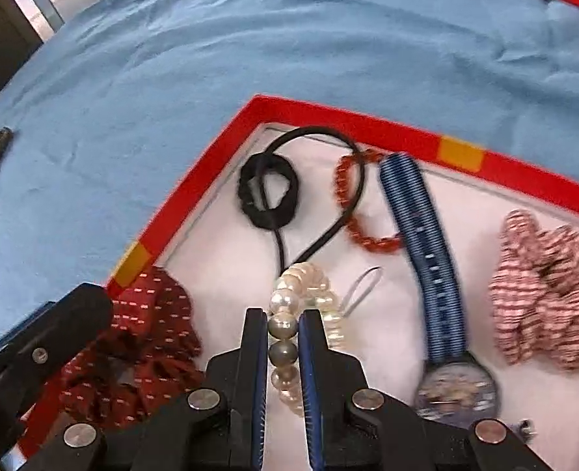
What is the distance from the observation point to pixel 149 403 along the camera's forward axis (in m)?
0.152

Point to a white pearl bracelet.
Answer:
(287, 295)

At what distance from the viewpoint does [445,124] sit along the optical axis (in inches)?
9.45

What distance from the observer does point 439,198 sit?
0.210m

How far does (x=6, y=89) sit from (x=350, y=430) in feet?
1.975

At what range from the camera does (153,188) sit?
0.264 metres

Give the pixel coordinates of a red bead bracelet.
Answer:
[359,210]

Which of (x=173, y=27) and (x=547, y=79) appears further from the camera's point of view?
(x=173, y=27)

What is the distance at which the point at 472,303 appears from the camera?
179 mm

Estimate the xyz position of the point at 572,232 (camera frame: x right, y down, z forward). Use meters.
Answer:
(0.134, 0.000, 0.154)

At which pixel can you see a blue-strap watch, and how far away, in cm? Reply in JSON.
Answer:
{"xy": [440, 288], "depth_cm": 17.0}

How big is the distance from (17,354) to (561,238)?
0.707ft

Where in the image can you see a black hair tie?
(268, 191)

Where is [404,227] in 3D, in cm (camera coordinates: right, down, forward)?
(5.1, -0.3, 17.2)

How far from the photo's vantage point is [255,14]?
355 mm

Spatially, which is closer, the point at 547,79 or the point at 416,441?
the point at 416,441

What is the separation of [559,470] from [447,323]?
3.77 inches

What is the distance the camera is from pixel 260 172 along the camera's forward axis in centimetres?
23.3

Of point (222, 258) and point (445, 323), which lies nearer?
point (445, 323)

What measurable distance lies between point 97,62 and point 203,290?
321 millimetres

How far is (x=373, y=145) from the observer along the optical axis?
0.233 meters

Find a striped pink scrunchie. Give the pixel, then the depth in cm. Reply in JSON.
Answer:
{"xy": [564, 288], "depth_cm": 15.0}
